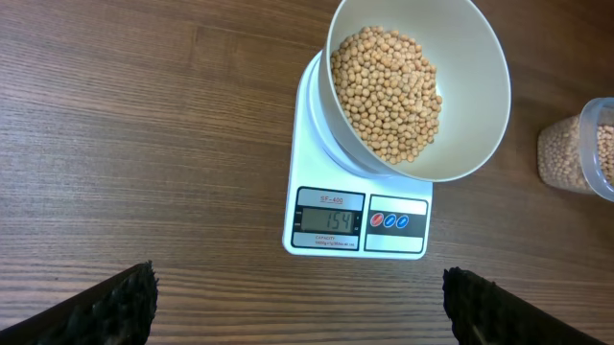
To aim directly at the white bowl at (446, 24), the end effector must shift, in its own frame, up.
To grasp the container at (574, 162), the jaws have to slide right.
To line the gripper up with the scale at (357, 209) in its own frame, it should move 4.6 centimeters right and 8.9 centimeters down.
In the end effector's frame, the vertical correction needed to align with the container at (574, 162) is 7.1 centimeters down.
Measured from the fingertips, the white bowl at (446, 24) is 27.7 centimeters away.
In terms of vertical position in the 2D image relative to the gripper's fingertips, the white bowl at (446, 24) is further up.
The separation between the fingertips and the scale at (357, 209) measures 20.6 centimeters.
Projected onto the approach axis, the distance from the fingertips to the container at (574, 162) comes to 24.9 centimeters.
